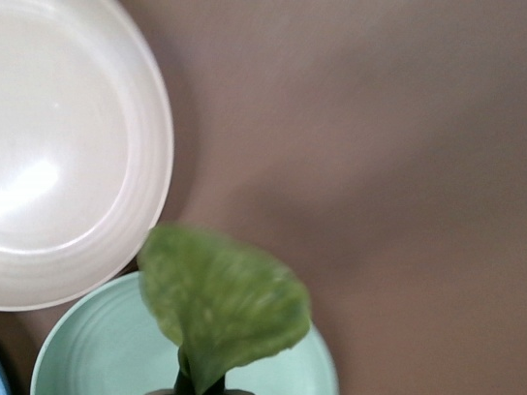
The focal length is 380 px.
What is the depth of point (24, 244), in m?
0.222
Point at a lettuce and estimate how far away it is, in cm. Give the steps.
Location: (225, 302)
Edge pixels: (185, 224), (261, 359)
Apparent size = √((261 − 185)² + (359 − 224)²) = 155 px
Real size ≈ 5.7 cm
Distance from the camera = focal length × real size ÷ apparent size = 380 × 5.7 ÷ 155 = 14.0 cm
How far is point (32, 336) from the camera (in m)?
0.242
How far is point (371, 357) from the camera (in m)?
0.247
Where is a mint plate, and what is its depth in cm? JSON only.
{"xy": [102, 363], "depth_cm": 24.0}
